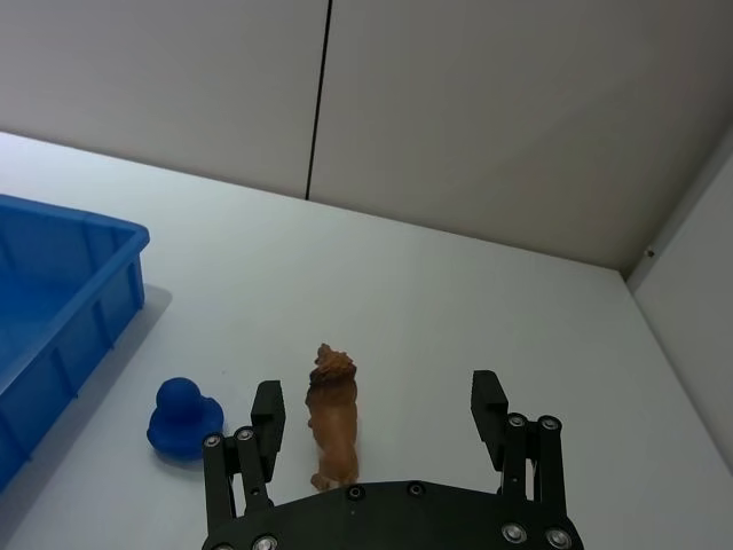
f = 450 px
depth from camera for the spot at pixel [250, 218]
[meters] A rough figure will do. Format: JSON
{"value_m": 0.53}
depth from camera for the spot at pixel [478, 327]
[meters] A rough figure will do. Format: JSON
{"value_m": 0.45}
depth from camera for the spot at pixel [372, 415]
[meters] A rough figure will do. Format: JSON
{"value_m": 0.35}
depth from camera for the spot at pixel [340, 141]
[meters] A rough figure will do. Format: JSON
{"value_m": 0.54}
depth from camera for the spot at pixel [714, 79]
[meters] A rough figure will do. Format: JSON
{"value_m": 0.45}
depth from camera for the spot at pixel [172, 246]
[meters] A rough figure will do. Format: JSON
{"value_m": 0.46}
